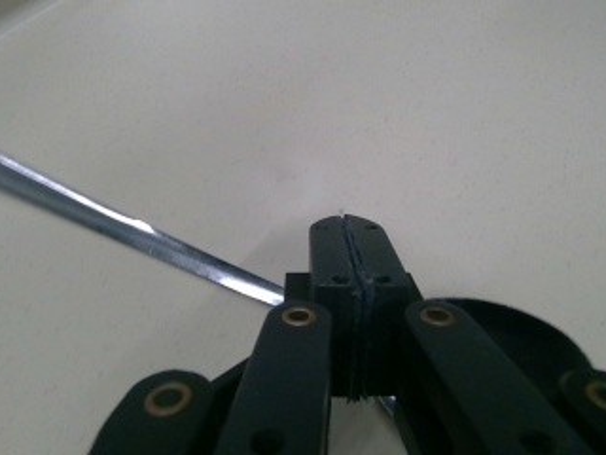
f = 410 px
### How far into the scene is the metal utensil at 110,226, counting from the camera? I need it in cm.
12.2cm.

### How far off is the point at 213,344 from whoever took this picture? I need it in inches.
4.2in.

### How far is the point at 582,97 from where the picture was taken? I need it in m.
0.143m.

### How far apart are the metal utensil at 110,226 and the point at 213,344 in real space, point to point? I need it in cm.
4.8cm.

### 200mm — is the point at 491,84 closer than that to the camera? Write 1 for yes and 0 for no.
1

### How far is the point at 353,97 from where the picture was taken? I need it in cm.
14.3cm.

